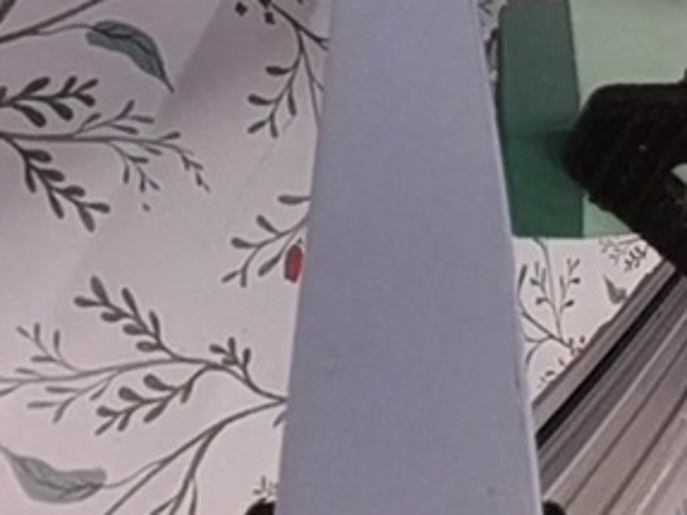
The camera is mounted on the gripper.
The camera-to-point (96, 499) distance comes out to 7.3 in.
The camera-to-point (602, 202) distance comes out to 4.5 in.
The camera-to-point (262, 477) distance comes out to 8.8 in.
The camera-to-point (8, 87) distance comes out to 6.7 in.
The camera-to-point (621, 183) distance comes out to 4.4 in.
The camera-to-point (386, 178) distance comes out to 4.3 in.
